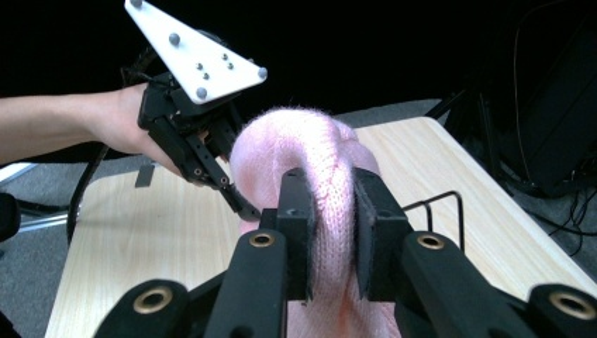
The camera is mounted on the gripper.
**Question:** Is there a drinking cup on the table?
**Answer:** No, there is no drinking cup on the table.

**Question:** From the camera's point of view, how much farther is point (131, 252) than the spot seen at (317, 162), in centimetres? Number only.
**Answer:** 29.2

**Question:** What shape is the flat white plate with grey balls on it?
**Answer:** Roughly triangular

**Question:** What is the direct line distance between point (583, 218) and the spot seen at (317, 162), in centimetres? Number only.
**Answer:** 164.5

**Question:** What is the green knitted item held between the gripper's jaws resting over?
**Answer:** The knitted item between the jaws is pink, not green, and it hangs over the light wooden table.

